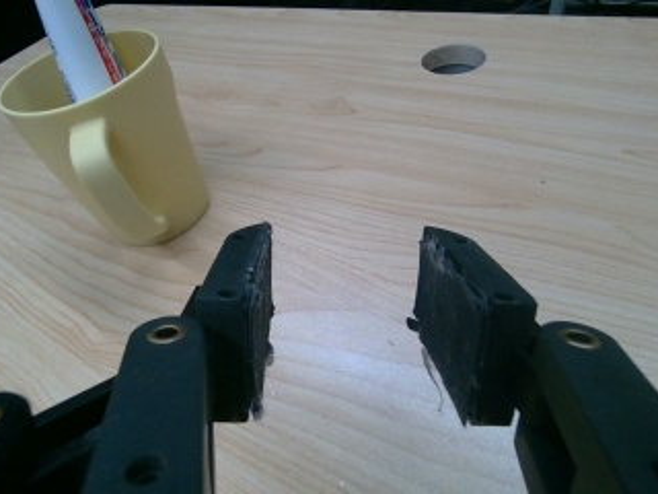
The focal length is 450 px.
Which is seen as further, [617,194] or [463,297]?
[617,194]

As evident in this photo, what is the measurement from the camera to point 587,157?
26.6 centimetres

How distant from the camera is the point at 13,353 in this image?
23.5cm

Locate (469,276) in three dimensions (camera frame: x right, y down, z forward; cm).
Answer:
(2.6, 0.5, 8.3)

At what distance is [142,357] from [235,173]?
257 millimetres

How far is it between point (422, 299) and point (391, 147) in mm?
209

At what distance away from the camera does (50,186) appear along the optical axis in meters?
0.34

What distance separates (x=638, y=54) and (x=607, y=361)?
13.89 inches

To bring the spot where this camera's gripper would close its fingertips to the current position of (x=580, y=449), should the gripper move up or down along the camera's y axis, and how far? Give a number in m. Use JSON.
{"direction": "down", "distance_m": 0.019}

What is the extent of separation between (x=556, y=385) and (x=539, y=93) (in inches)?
11.89

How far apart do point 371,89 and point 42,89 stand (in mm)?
227

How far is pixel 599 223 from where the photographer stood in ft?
0.76

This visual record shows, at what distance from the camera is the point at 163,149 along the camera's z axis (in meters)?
0.23

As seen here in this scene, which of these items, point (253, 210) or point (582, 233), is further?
point (253, 210)

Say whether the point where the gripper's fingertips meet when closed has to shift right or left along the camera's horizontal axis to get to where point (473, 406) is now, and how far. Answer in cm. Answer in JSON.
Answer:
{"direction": "right", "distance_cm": 2.2}

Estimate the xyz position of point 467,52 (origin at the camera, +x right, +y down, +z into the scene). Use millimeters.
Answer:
(116, -164, 379)

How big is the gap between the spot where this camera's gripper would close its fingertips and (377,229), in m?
0.14

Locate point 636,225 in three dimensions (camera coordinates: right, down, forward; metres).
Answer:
(0.153, -0.011, 0.228)

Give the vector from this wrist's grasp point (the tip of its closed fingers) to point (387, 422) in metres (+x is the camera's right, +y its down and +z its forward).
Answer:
(0.020, 0.065, 0.070)

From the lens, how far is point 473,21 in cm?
40.3

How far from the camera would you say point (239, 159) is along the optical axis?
1.049 ft

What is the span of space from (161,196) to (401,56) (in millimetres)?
244

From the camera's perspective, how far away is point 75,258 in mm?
278

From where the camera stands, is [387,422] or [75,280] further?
[75,280]

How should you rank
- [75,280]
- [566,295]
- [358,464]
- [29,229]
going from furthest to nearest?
[29,229], [75,280], [566,295], [358,464]

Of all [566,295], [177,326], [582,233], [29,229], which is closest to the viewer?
[177,326]

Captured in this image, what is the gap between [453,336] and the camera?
88 millimetres
